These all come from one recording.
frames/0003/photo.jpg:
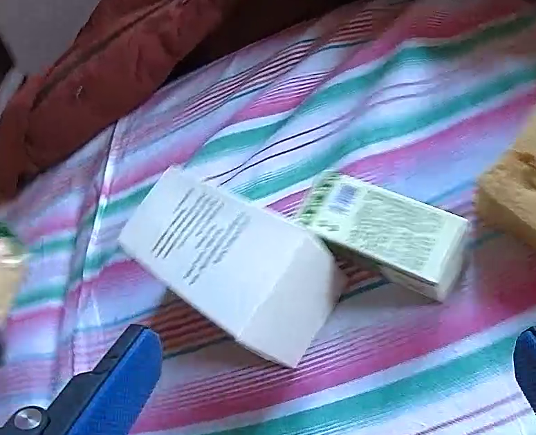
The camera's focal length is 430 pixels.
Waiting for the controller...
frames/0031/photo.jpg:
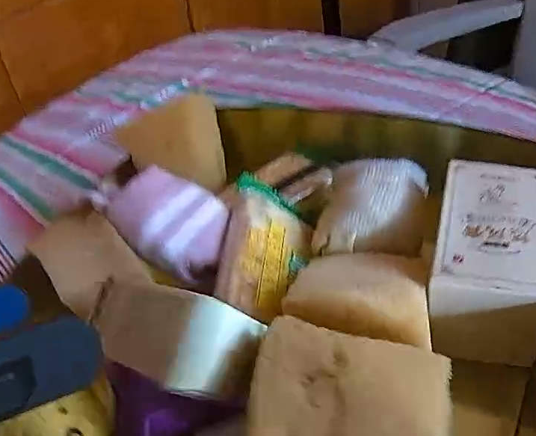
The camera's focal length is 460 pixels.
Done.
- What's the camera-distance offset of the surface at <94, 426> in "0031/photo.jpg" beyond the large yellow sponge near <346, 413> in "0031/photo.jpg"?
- 0.030 m
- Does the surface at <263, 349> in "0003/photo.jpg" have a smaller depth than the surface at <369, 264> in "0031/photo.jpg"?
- yes
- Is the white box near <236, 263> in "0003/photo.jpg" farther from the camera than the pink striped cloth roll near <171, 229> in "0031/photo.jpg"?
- no
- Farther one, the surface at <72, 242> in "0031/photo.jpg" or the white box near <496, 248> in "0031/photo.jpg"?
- the surface at <72, 242> in "0031/photo.jpg"
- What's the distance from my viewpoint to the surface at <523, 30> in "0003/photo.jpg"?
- 0.219 m
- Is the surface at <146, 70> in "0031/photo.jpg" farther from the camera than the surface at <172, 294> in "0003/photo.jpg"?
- yes
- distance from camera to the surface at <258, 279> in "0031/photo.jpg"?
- 0.209 m
